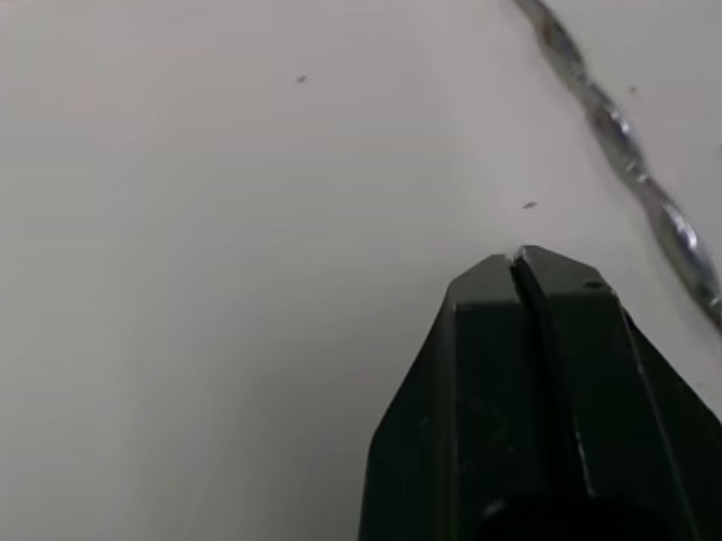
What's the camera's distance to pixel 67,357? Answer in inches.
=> About 4 inches.
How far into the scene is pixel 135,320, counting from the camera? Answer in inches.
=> About 4 inches.
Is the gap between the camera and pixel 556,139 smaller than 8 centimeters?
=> No.
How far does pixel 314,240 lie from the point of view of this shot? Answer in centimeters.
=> About 10 centimeters.
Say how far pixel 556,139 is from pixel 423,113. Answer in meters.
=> About 0.02 meters.
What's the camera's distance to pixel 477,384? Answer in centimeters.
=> About 7 centimeters.
